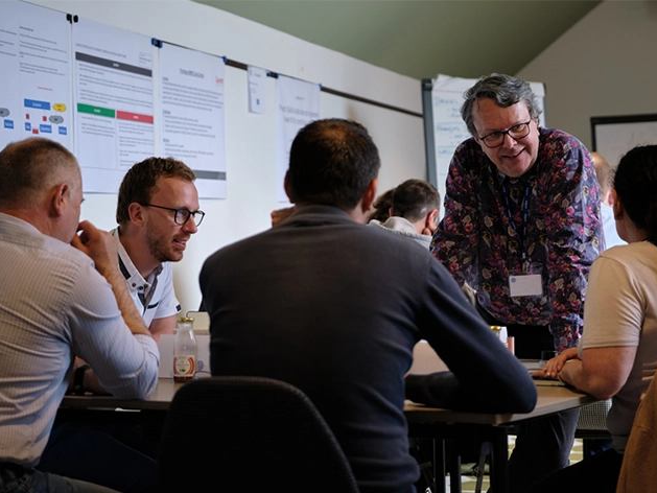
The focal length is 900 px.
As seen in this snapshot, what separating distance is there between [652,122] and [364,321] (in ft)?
22.7

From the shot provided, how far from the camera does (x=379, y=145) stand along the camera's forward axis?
6.19 m

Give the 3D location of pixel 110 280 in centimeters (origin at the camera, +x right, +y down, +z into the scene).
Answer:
(-53, 8, 219)

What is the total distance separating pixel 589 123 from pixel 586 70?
47cm

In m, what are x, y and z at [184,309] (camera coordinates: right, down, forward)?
(-0.72, 0.32, 4.53)

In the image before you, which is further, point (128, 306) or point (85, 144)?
point (85, 144)

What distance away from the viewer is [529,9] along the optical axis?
701cm

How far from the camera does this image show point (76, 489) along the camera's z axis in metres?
1.92

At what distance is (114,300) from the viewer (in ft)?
6.30

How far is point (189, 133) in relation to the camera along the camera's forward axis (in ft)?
14.9

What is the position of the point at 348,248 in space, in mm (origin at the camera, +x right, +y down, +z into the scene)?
(34, 3, 1531)

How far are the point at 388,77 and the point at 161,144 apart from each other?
8.02ft

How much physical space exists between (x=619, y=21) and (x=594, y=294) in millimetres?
6398

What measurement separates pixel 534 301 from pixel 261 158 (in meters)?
2.62

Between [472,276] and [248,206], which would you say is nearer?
[472,276]

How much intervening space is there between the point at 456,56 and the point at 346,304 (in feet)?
18.6

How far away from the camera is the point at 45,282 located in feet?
6.02

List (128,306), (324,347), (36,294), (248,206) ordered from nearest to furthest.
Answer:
1. (324,347)
2. (36,294)
3. (128,306)
4. (248,206)

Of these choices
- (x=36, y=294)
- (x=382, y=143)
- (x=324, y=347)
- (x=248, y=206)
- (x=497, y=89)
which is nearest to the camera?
(x=324, y=347)

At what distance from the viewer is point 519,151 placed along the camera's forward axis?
2658mm

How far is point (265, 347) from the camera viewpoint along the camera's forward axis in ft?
4.93

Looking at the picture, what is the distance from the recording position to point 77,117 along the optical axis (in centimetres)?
387

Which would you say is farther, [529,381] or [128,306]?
[128,306]
